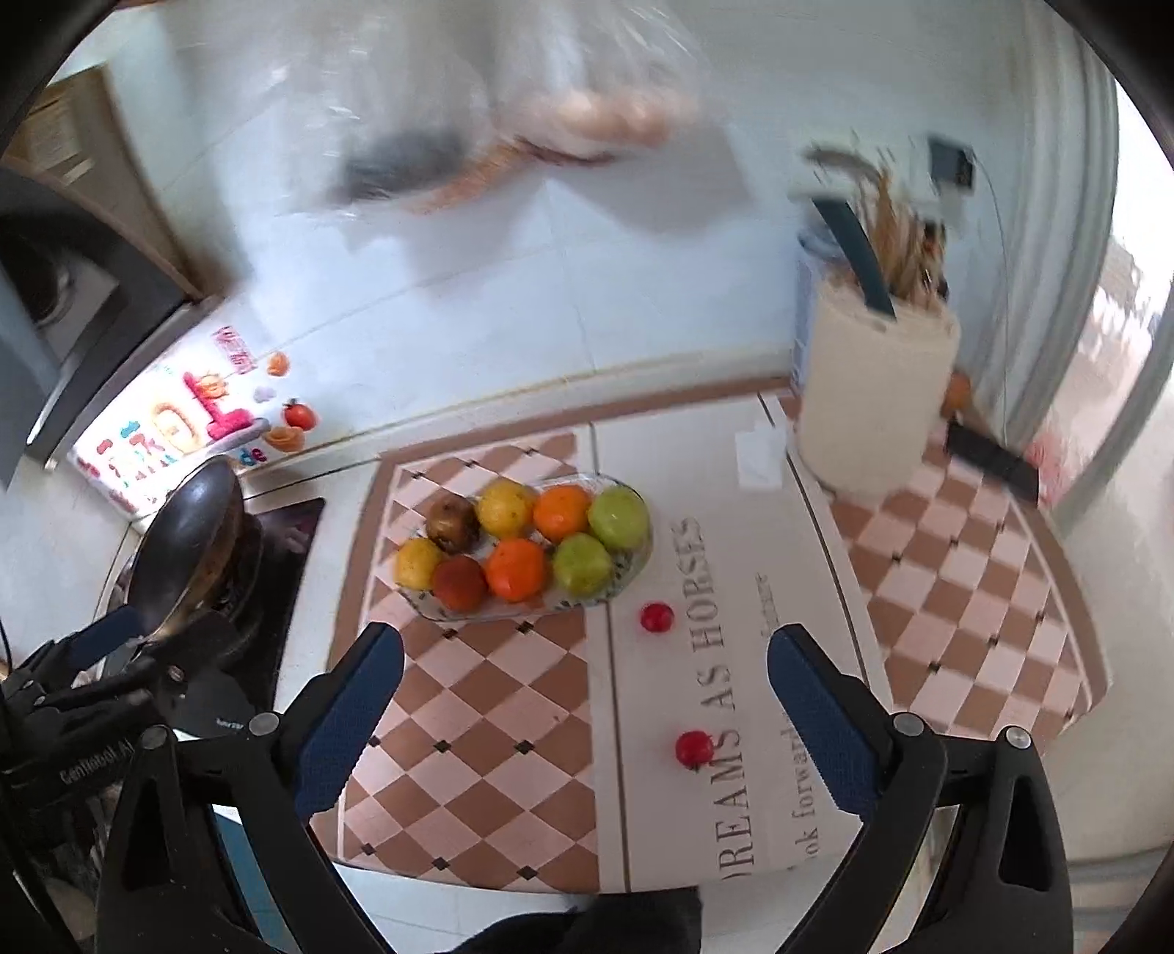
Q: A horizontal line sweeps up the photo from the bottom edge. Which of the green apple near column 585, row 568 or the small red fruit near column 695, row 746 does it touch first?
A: The small red fruit
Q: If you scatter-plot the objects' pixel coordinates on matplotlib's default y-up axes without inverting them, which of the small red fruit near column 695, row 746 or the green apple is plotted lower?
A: The green apple
